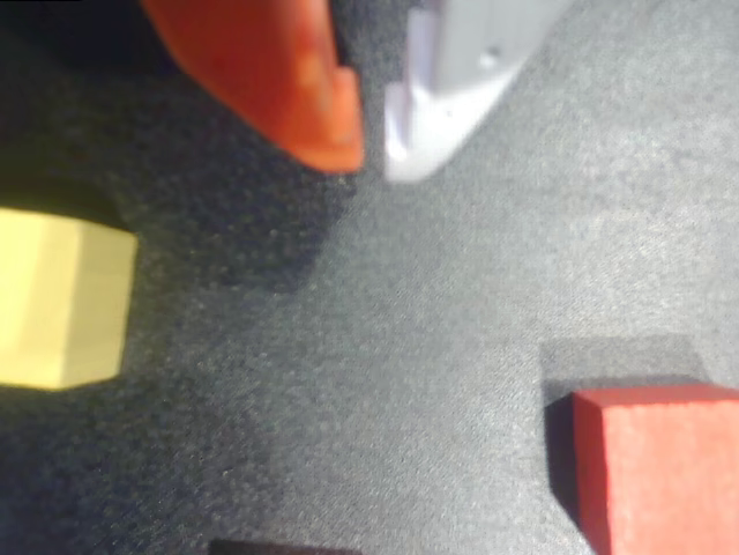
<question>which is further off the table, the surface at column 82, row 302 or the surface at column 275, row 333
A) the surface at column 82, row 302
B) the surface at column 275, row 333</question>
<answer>A</answer>
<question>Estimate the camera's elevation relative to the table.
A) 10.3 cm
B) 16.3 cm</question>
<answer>B</answer>
